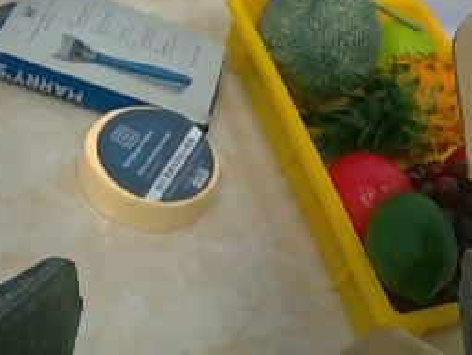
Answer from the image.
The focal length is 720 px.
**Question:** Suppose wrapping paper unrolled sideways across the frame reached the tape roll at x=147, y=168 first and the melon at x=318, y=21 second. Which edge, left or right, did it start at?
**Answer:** Left

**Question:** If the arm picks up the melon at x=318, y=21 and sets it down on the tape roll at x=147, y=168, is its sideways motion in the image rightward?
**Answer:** No

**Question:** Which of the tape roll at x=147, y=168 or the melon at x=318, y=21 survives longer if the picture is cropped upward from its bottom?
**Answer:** The melon

